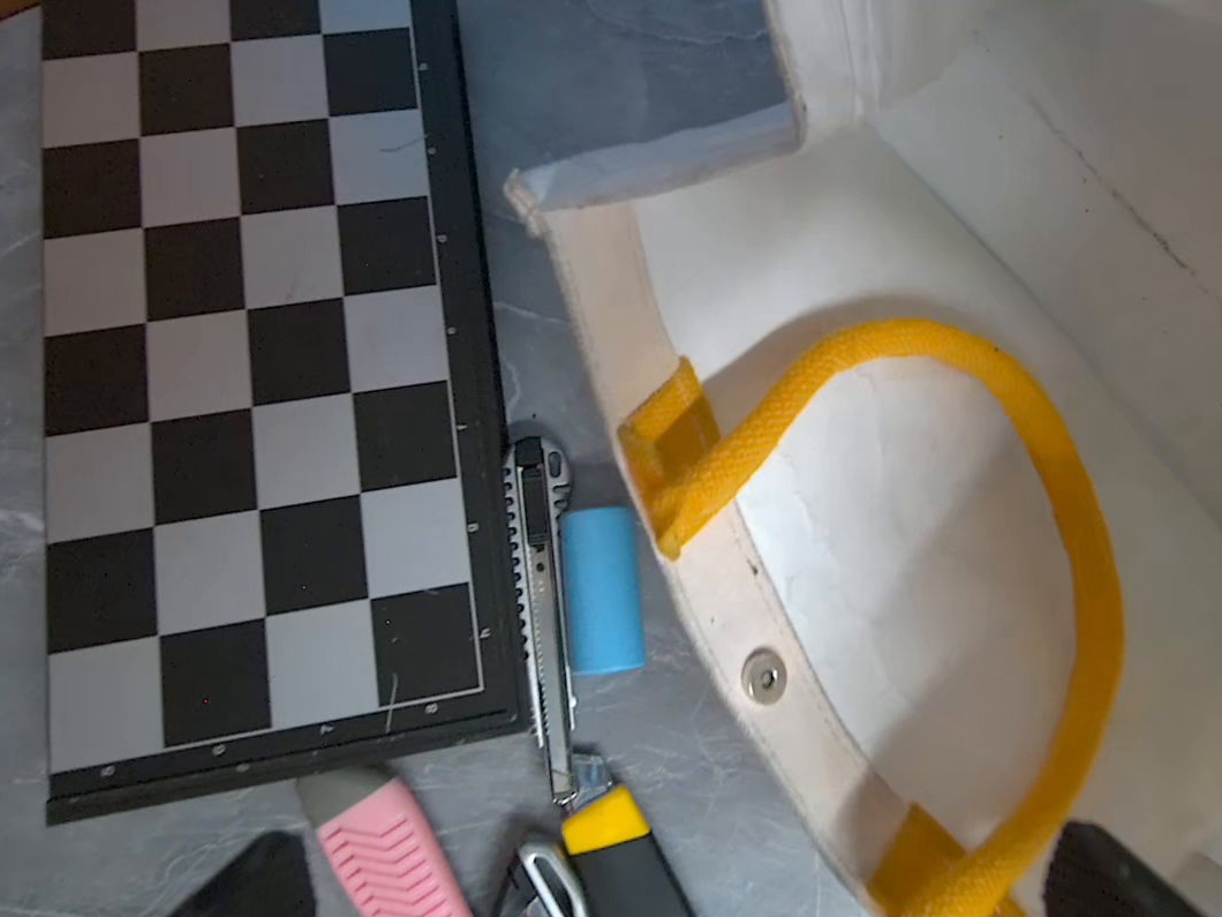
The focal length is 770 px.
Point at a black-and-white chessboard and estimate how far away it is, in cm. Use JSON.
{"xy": [283, 600], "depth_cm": 27.1}
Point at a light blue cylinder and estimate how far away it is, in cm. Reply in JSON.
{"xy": [597, 533], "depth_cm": 29.7}
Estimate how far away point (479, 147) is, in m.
0.351
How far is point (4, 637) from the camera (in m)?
0.294
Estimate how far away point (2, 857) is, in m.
0.280
